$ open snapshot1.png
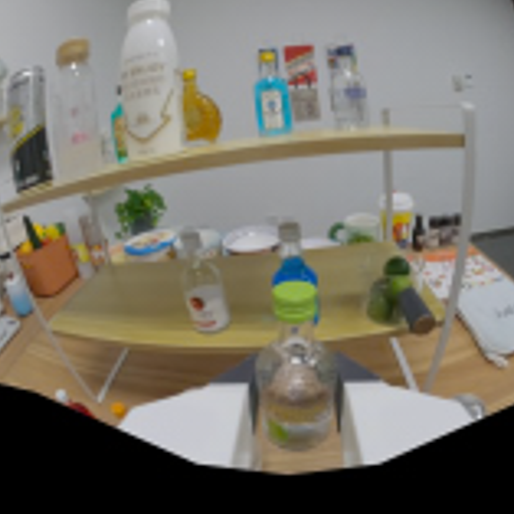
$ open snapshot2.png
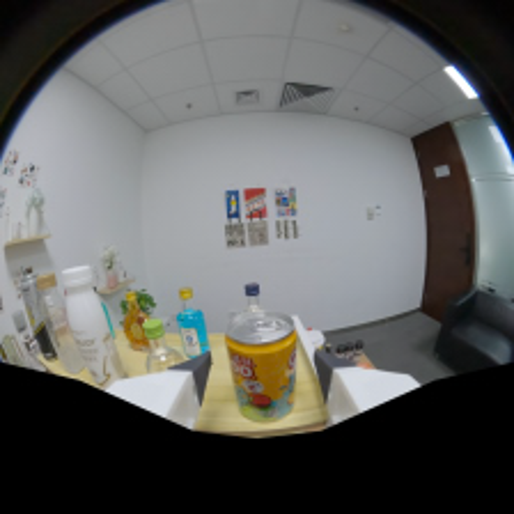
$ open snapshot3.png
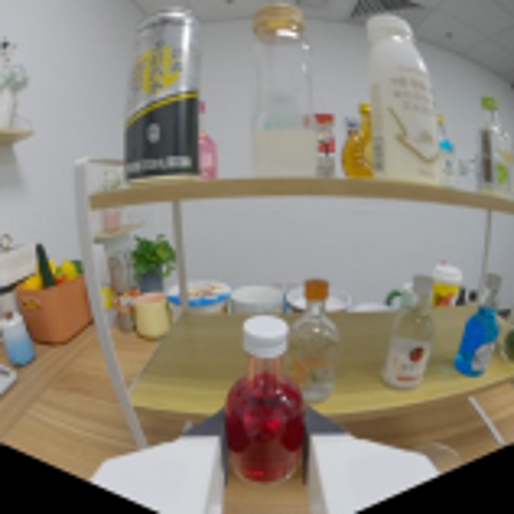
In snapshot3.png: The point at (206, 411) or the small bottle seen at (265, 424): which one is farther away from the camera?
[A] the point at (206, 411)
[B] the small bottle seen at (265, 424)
A
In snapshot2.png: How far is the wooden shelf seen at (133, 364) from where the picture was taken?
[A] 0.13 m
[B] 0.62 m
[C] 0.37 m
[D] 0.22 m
D
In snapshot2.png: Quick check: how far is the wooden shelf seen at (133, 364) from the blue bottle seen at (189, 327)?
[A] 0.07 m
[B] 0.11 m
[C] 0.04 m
B
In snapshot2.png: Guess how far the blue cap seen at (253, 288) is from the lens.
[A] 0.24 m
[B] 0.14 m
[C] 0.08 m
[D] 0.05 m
A
